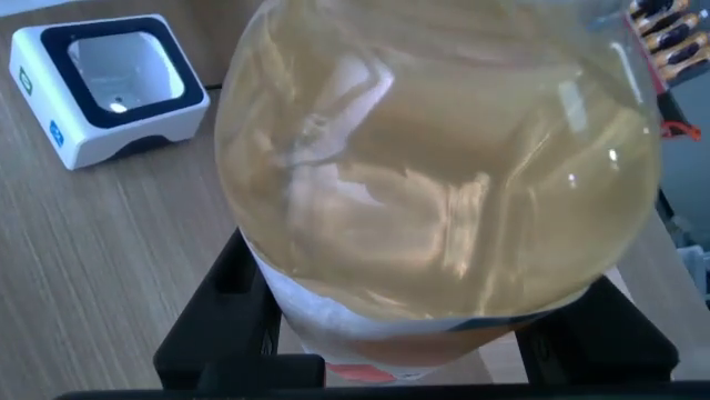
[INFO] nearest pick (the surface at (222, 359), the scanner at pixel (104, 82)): The surface at (222, 359)
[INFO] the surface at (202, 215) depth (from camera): 36.3 cm
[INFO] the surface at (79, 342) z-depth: 26.9 cm
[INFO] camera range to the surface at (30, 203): 27.8 cm
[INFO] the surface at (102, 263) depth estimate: 29.5 cm
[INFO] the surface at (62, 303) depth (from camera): 27.0 cm
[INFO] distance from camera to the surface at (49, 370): 25.4 cm
